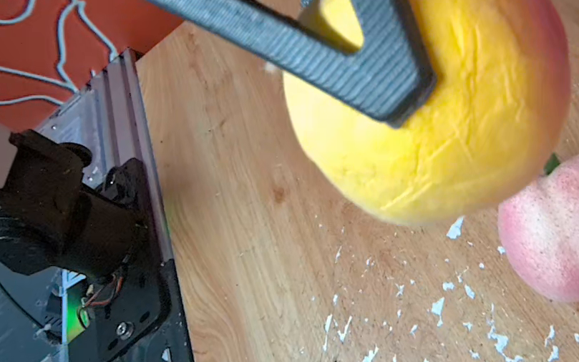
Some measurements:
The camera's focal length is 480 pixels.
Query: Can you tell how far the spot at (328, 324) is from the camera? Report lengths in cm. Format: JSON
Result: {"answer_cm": 35.1}
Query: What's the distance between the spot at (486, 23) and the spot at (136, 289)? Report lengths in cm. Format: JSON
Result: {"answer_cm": 44.1}
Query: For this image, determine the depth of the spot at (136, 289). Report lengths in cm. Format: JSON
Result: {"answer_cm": 48.5}
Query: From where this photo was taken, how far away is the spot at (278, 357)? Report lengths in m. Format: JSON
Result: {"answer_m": 0.369}
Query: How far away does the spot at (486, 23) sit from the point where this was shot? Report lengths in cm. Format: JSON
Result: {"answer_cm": 9.1}
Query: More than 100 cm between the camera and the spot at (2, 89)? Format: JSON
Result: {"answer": false}
